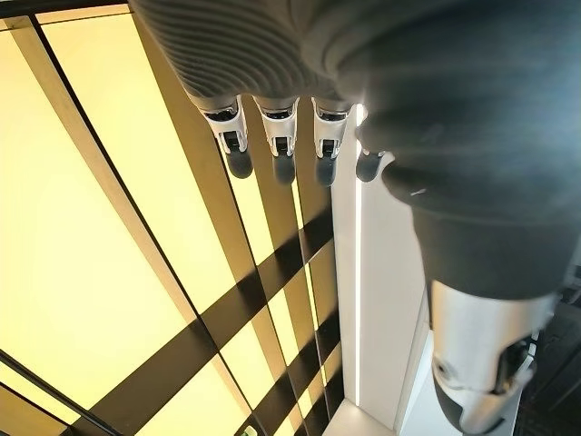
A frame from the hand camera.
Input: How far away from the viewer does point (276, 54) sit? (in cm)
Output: About 7.5 cm
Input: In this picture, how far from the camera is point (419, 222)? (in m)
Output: About 0.075 m
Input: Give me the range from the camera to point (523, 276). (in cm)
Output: About 7.0 cm
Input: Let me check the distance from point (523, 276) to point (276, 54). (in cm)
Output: About 8.3 cm
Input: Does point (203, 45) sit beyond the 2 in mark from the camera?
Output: Yes
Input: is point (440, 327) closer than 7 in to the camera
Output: Yes
